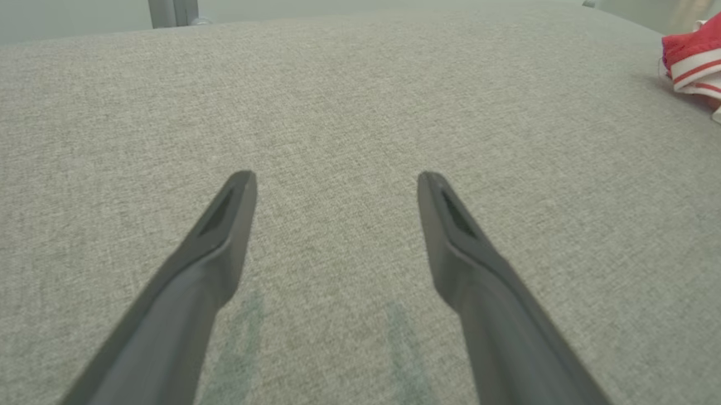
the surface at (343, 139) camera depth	0.196 metres
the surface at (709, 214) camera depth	0.211 metres
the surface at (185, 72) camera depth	0.223 metres
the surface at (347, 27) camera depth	0.305 metres
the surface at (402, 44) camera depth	0.293 metres
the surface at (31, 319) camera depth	0.113 metres
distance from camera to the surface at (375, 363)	0.127 metres
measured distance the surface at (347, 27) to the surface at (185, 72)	0.139 metres
